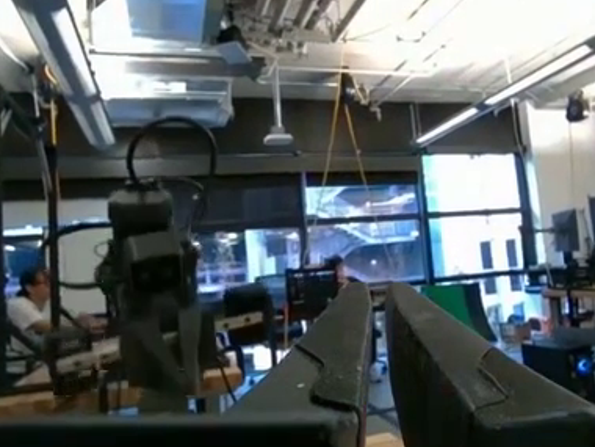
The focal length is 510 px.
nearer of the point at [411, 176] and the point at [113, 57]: The point at [113, 57]
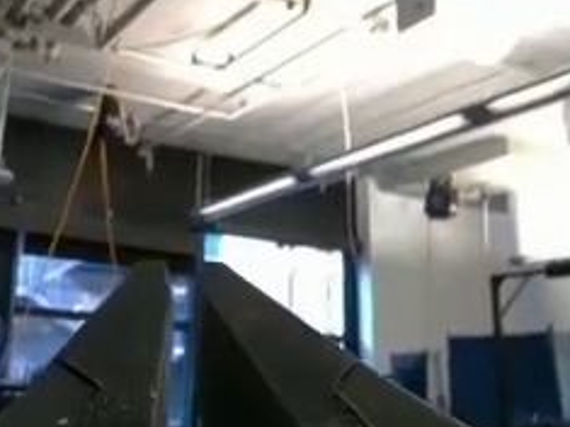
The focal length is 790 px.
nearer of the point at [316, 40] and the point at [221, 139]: The point at [316, 40]
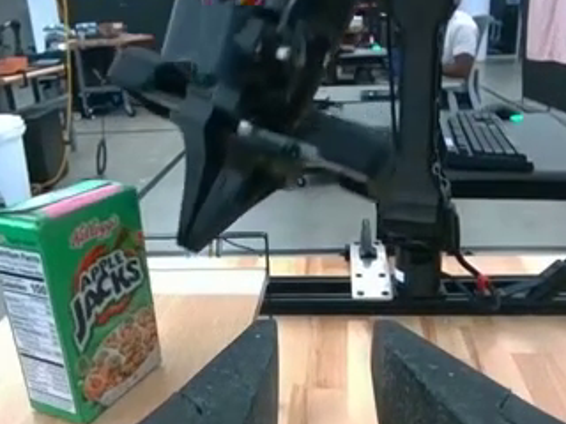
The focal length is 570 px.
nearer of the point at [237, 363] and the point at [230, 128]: The point at [237, 363]
